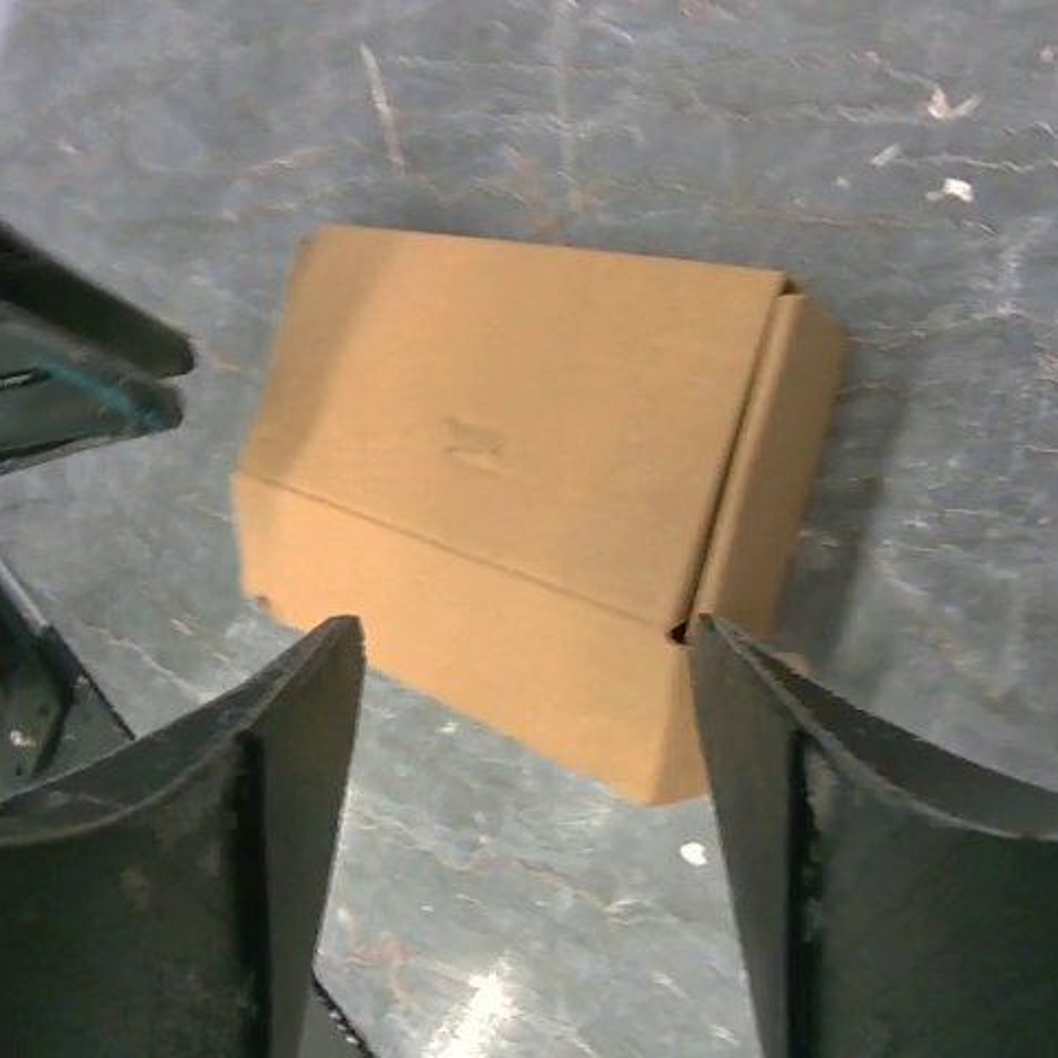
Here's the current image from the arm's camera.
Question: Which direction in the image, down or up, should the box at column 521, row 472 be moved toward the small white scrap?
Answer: down

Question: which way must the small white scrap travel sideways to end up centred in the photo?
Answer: left

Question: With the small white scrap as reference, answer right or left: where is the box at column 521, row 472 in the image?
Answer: left

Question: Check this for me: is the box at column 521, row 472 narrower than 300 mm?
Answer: yes

